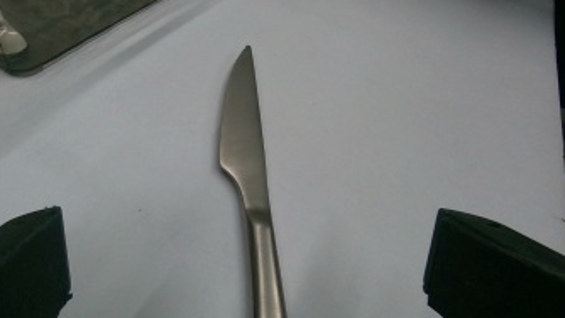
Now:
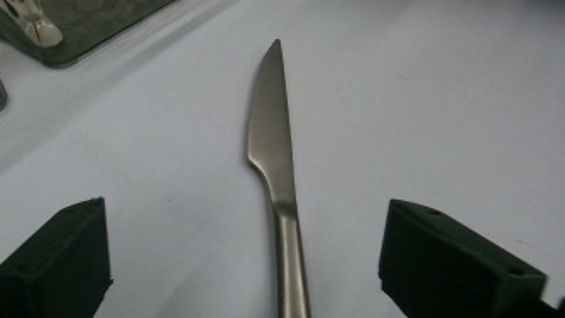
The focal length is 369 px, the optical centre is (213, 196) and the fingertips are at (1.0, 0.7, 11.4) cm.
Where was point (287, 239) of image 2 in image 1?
[262, 247]
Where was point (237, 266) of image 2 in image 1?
[211, 276]
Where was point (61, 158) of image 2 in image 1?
[24, 169]
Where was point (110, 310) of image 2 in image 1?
out of view
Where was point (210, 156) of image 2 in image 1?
[182, 164]
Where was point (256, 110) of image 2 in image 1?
[228, 117]
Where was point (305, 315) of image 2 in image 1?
out of view
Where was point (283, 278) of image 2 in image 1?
[258, 287]
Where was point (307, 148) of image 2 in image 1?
[280, 153]
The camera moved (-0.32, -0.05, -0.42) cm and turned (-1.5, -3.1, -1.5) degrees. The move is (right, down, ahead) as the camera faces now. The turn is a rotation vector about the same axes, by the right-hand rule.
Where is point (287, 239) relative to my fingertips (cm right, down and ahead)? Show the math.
In image 1: (262, 247)
Lens distortion: small
With the camera's turn undone = (262, 247) rotated by (1.5, 3.1, 1.5) degrees = (281, 239)
Shift in x = 281 - 287 = -6 px, too small to triangulate
Depth by eye ≈ 14.1 cm
Right of the camera = (x - centre x) × depth / focal length = (287 - 213) × 14.1 / 369 = 2.8 cm
Down from the camera = (y - centre y) × depth / focal length = (239 - 196) × 14.1 / 369 = 1.6 cm
From the fingertips = (right, down, depth) - fingertips = (2.8, 1.6, 14.1) - (1.0, 0.7, 11.4) = (1.8, 0.9, 2.7) cm
Between the fingers? no
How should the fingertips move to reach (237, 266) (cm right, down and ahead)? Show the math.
In image 1: (211, 276)
Lens distortion: small
With the camera's turn undone = (211, 276) rotated by (1.5, 3.1, 1.5) degrees = (229, 266)
Shift in x = 229 - 237 = -8 px, too small to triangulate
Depth by eye ≈ 13.8 cm
Right of the camera = (x - centre x) × depth / focal length = (237 - 213) × 13.8 / 369 = 0.9 cm
Down from the camera = (y - centre y) × depth / focal length = (266 - 196) × 13.8 / 369 = 2.6 cm
From the fingertips = (right, down, depth) - fingertips = (0.9, 2.6, 13.8) - (1.0, 0.7, 11.4) = (-0.1, 1.9, 2.4) cm
Between the fingers? no
